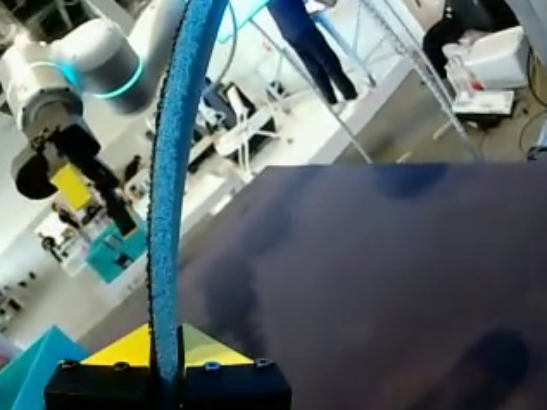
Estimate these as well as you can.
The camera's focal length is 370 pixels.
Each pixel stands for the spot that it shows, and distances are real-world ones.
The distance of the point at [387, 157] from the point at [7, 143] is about 7217 mm.
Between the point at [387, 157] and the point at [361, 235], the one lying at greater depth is the point at [387, 157].
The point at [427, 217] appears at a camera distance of 411 mm.
